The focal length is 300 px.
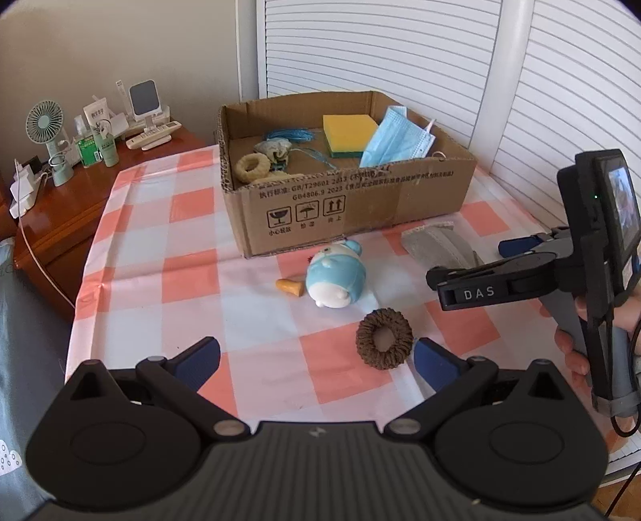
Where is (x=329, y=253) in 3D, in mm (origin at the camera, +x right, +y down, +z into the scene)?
(9, -11, 217)

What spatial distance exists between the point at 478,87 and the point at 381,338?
1.509ft

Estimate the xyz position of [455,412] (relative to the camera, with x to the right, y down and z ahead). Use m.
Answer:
(0.035, 0.037, 0.063)

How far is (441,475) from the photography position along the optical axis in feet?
0.138

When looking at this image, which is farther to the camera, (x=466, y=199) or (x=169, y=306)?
(x=466, y=199)

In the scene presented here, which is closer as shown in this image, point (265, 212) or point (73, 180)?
point (265, 212)

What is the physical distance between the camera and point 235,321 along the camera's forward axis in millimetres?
226

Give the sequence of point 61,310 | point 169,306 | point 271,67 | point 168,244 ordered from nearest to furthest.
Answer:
point 169,306 < point 168,244 < point 61,310 < point 271,67

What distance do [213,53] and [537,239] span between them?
3.137 feet

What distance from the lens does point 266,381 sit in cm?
19.5

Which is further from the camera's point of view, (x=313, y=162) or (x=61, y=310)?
(x=61, y=310)

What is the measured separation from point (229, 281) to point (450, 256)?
0.642 ft

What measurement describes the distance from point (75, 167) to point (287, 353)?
71.6cm

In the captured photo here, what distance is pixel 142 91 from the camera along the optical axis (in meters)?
0.493

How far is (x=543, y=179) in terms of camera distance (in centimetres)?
35.1

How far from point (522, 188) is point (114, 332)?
0.566 meters

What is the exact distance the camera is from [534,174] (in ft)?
1.184

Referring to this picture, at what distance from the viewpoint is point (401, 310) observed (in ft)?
0.768

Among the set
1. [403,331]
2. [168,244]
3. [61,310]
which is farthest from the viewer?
[61,310]

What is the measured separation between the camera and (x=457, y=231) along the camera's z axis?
0.977 feet

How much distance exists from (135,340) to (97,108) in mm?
518

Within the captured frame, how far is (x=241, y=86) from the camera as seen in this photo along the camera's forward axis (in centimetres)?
84.0

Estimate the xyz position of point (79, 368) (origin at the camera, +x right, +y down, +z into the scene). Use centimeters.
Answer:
(-7.4, 3.2, 6.8)
